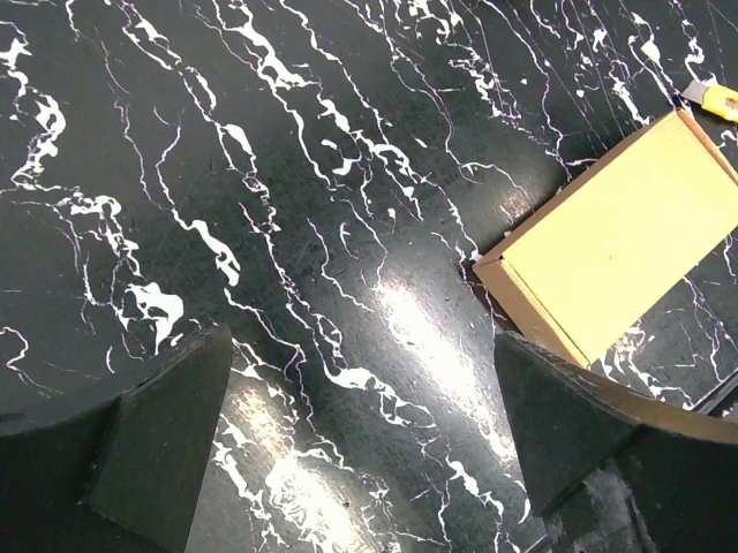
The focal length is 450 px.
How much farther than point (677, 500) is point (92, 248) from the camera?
23.3 cm
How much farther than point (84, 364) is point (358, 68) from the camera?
4.7 cm
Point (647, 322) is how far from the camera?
35.2 cm
